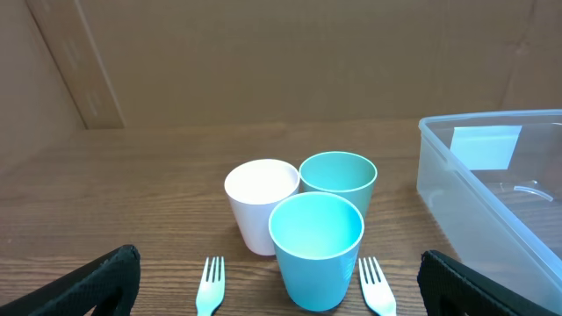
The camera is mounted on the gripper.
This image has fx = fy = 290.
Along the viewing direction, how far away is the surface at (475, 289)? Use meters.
Approx. 0.069 m
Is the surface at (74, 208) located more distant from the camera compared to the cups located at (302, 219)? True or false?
True
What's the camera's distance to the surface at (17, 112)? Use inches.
Approx. 20.9 in
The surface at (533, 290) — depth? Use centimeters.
Approx. 18.9 cm
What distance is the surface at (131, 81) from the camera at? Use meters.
Approx. 0.597 m
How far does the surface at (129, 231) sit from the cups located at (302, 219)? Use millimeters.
Approx. 232 mm
